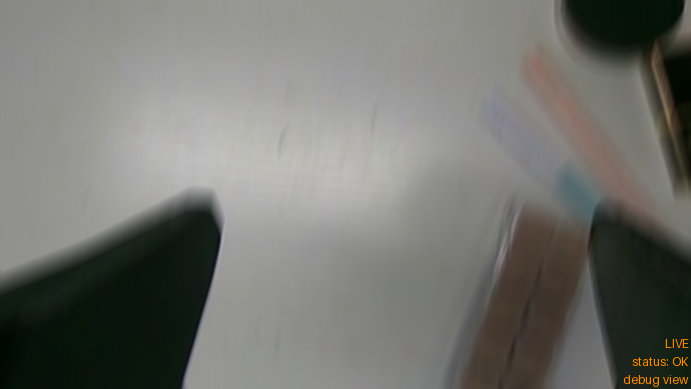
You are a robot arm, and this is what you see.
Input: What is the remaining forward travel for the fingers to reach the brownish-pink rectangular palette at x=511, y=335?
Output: 6.7 cm
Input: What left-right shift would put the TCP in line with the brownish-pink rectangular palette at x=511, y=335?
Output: right by 4.8 cm
